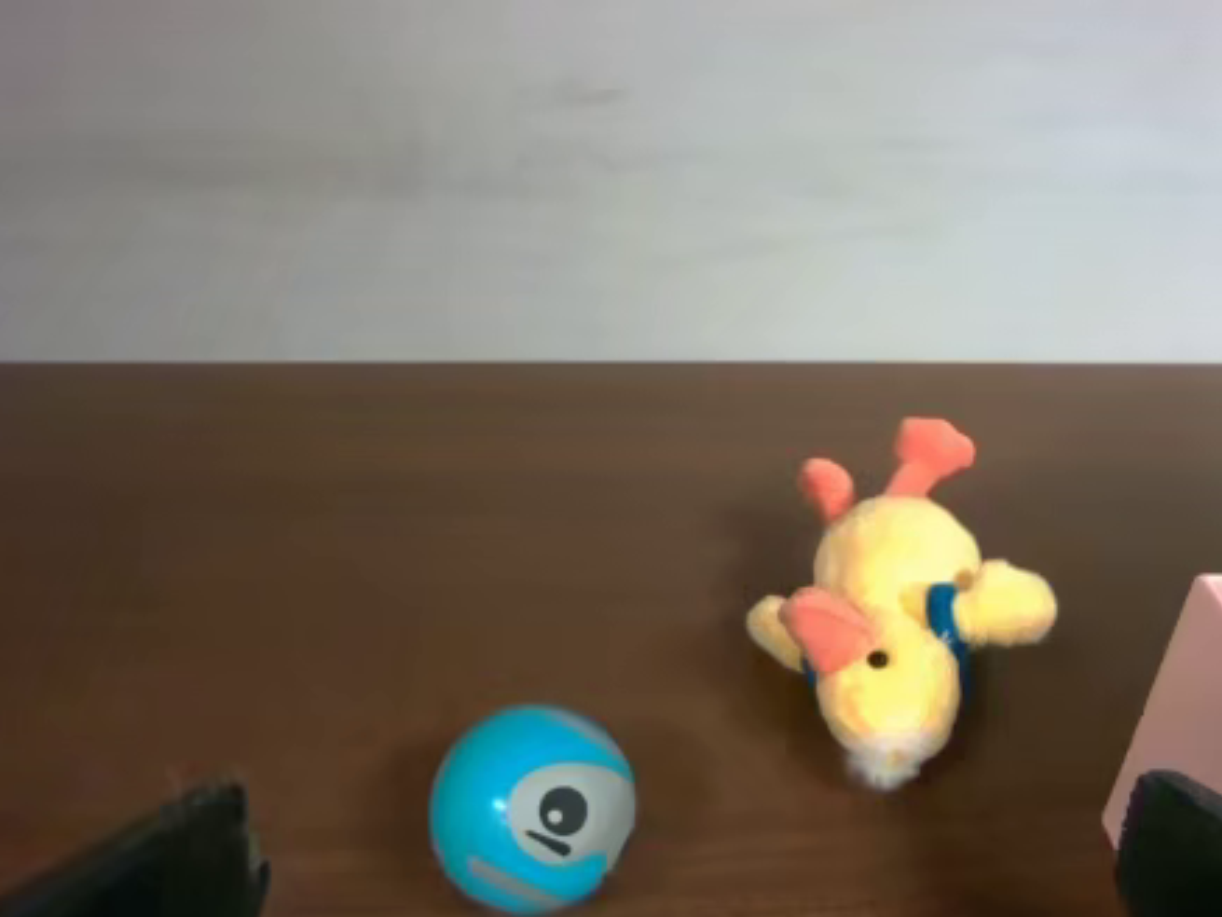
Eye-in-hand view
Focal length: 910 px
Q: width check, the blue ball vs 3 cm: is it wider
Reply YES or NO.
A: YES
Q: Give me the range from the camera to the blue ball. Tell me briefly.
A: Close to 24.0 cm.
Q: what is distance of the yellow plush duck to the camera
Tell me briefly.
A: I'd estimate 32.7 cm.
